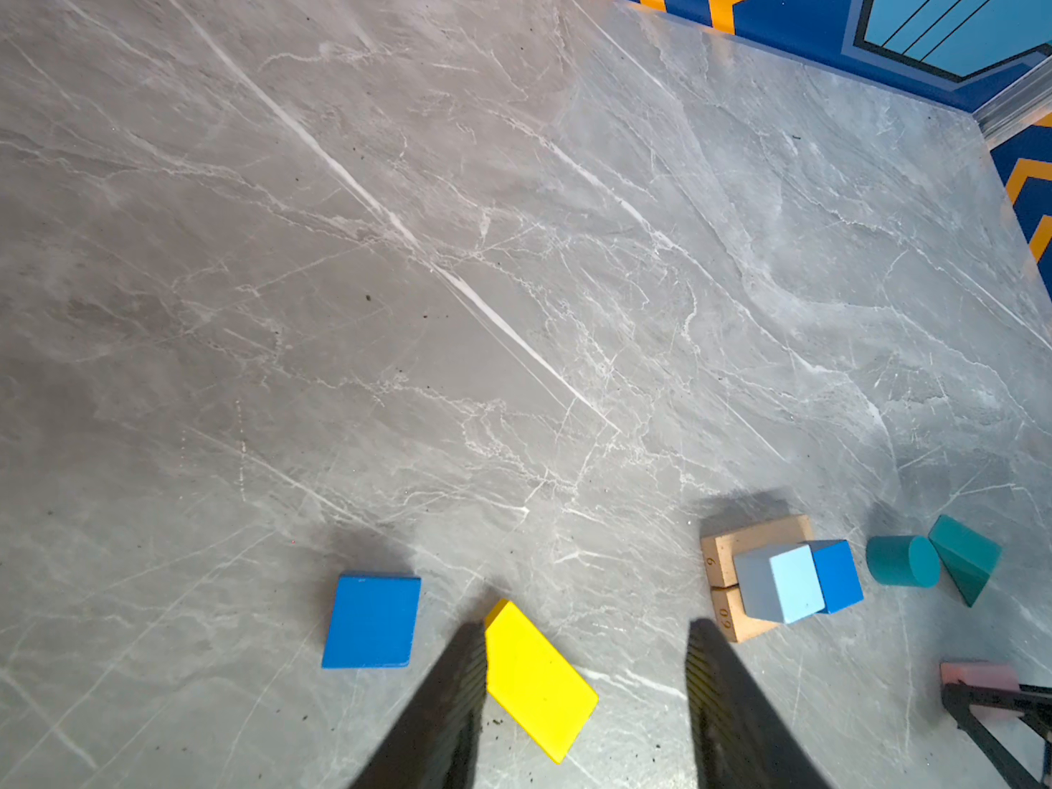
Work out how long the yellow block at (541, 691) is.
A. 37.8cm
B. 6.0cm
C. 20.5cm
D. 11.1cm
B.
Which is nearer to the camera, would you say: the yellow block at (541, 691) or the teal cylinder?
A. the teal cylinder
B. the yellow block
B.
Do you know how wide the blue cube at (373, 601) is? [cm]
2.9cm
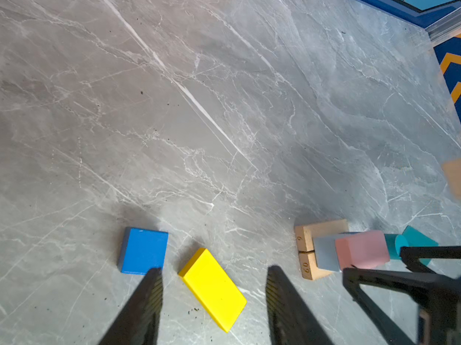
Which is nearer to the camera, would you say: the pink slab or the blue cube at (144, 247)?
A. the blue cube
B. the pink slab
A.
